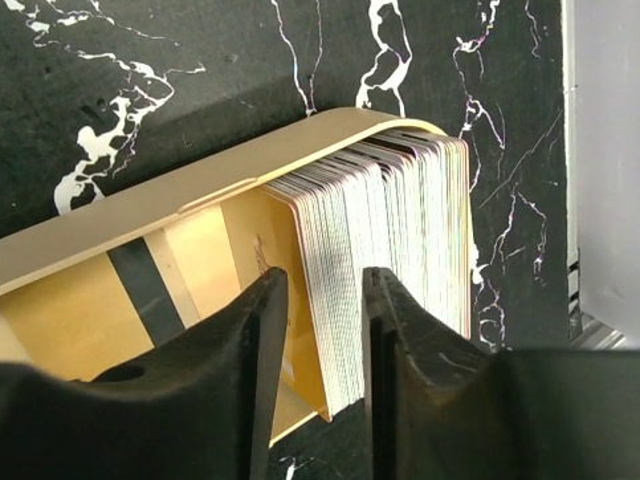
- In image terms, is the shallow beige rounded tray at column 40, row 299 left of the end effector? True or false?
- true
